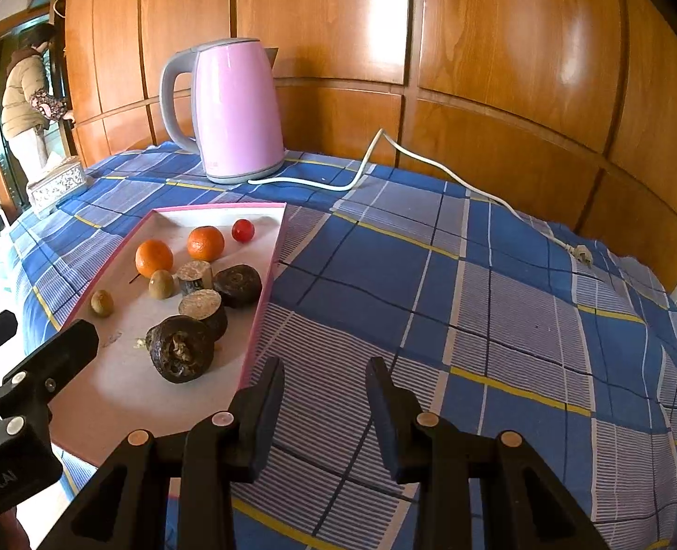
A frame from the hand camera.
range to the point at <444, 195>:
429 millimeters
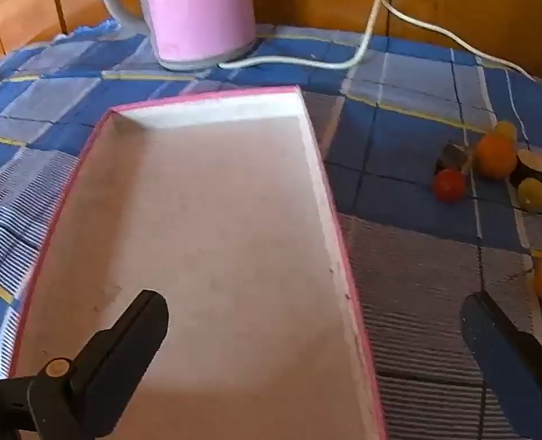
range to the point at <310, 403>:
156 millimeters
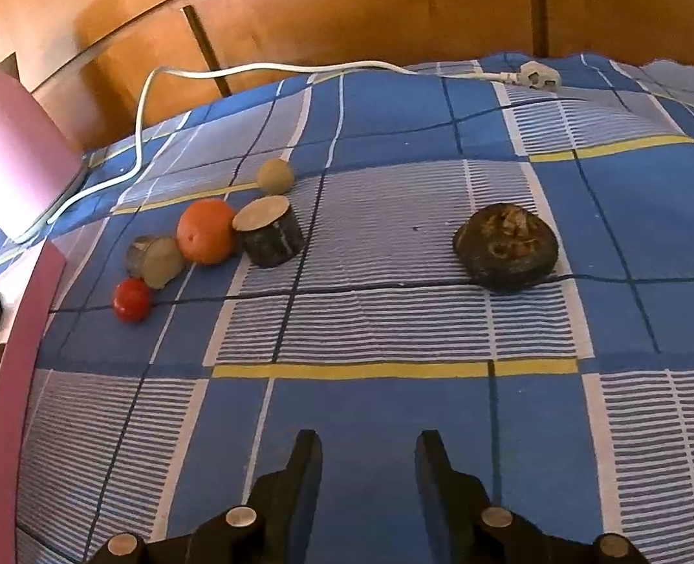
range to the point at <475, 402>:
140 millimeters
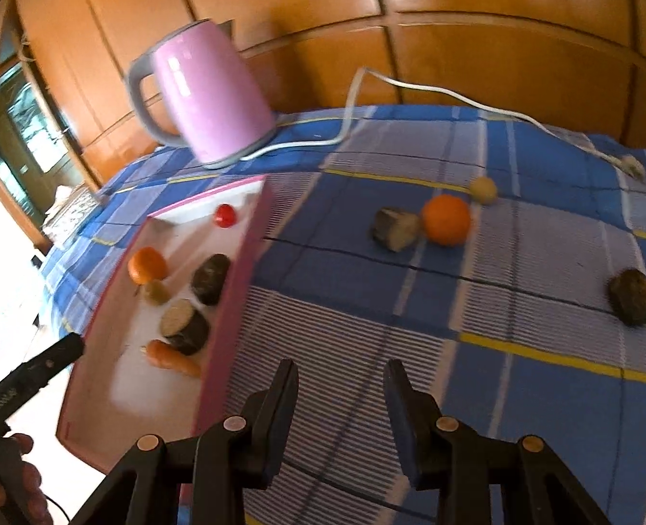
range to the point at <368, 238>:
243 millimeters
